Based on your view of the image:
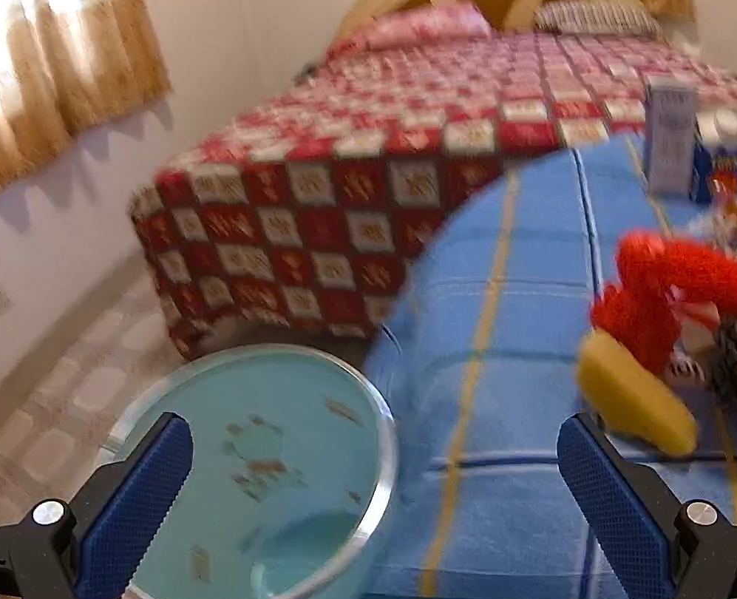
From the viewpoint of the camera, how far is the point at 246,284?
41.83 inches

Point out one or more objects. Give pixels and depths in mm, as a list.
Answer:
- pale blue plastic bin [270,471]: 425 mm
- blue checked tablecloth [522,508]: 199 mm

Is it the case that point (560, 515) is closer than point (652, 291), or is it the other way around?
point (560, 515)

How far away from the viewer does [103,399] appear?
1261mm

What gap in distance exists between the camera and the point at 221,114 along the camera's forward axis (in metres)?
2.387

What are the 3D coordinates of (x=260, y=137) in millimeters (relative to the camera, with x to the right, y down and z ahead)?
(-248, -370, 978)

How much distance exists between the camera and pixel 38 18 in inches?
43.50

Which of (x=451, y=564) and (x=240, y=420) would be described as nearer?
(x=451, y=564)

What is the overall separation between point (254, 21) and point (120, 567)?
3.144 meters

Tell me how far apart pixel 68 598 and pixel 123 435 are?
0.312 meters

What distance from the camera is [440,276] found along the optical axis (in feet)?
1.228

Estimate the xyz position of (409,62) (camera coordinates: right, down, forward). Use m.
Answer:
(0.156, -0.902, 1.569)

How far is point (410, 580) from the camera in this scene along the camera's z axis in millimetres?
205

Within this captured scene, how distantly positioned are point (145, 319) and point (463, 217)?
150.2 cm

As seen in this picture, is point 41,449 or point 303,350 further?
point 41,449

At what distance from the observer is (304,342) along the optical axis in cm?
129.3

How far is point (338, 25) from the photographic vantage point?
7.904 feet

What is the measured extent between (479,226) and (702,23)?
2670 mm
